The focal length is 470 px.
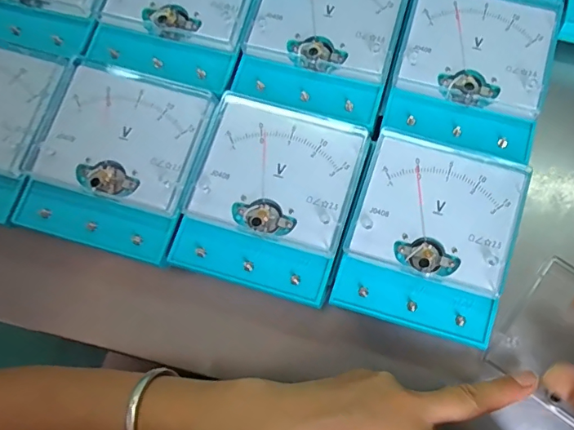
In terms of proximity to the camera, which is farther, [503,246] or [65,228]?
[65,228]

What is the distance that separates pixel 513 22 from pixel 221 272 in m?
0.252

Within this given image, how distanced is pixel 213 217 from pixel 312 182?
0.065m

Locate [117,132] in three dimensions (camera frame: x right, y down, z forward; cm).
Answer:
(-10.4, -5.1, 33.1)

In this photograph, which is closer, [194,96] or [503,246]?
[503,246]

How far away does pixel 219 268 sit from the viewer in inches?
11.84

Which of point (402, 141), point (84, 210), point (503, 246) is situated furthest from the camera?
point (84, 210)

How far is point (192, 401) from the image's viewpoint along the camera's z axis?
0.250 m

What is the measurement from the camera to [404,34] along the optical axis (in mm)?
311

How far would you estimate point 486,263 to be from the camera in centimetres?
26.3

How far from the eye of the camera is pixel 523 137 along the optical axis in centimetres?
28.3

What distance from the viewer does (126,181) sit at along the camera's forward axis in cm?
32.2

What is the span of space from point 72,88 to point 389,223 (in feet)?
0.734

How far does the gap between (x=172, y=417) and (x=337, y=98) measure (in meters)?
0.213

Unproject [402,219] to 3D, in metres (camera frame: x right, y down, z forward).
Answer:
(0.072, 0.003, 0.281)

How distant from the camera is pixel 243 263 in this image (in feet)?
0.973

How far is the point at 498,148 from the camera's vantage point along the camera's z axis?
28.4 cm

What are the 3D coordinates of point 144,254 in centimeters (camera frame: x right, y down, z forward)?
(-8.5, 2.6, 31.4)

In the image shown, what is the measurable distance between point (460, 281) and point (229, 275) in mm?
142

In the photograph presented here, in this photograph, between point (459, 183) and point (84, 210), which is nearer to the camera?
point (459, 183)

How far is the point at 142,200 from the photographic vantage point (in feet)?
1.037

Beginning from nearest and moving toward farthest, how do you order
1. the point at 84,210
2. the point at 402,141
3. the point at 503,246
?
the point at 503,246, the point at 402,141, the point at 84,210

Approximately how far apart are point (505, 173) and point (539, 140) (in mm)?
59
